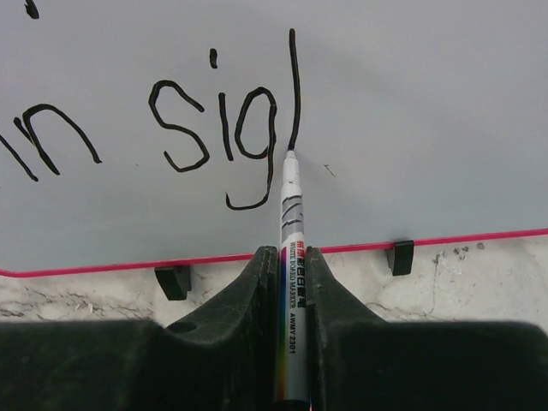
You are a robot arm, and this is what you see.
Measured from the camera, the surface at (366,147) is 19.6 cm away.
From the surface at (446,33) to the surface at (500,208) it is 12.5 cm.
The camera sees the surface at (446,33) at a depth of 15.5 cm.
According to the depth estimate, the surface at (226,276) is 28.1 cm from the camera.
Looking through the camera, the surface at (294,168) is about 17.8 cm away.
